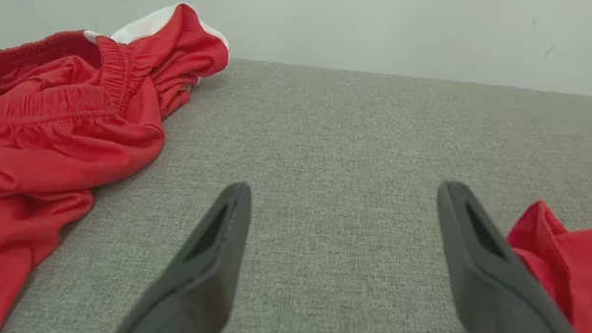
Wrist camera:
Between point <340, 321> and point <378, 57>, the nearer to the camera turns out to be point <340, 321>.
Looking at point <567, 101> and point <371, 56>, the camera sits closer to point <567, 101>.
Measured in 3D, the distance from point <371, 56> to point <541, 87> is 23.2 centimetres.
As for point <473, 151> and point <541, 87>, the farther away is point <541, 87>.
Relative to the camera, point <409, 39> sits at a depth of 58.0 centimetres.
The straight-line distance between point <340, 321> and point <473, 151> is 16.4 centimetres.
